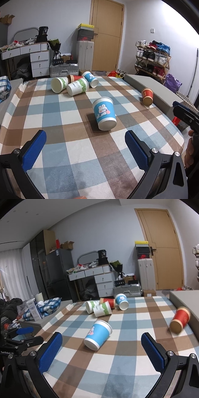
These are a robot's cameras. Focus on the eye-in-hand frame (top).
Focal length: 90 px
Operator: How wide does the blue bunny cup at [104, 114] measure, in cm?
Robot: Around 5.7 cm across.
Operator: How far does the blue bunny cup at [104, 114] extend at its longest, in cm?
Robot: Probably 10.1 cm.
Operator: So how far away from us is the bench at [49, 107] in this picture, in cm?
Robot: The bench at [49, 107] sits about 33.5 cm away.
Operator: Please tell me the depth of the blue bunny cup at [104, 114] as seen from the camera. Measure in cm.
Robot: The camera is 24.8 cm from the blue bunny cup at [104, 114].
